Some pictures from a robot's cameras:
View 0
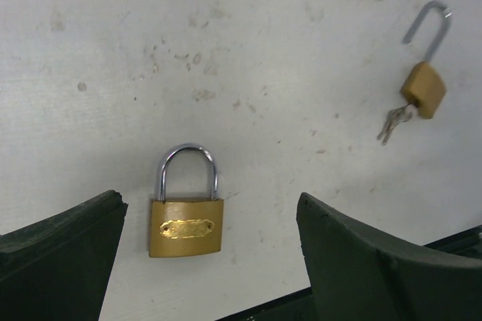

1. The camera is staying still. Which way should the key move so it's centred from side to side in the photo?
Left.
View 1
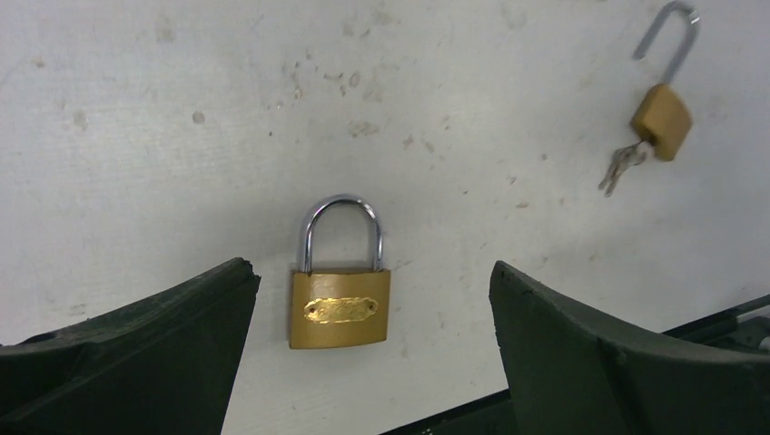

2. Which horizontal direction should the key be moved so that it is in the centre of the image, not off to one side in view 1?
Left.
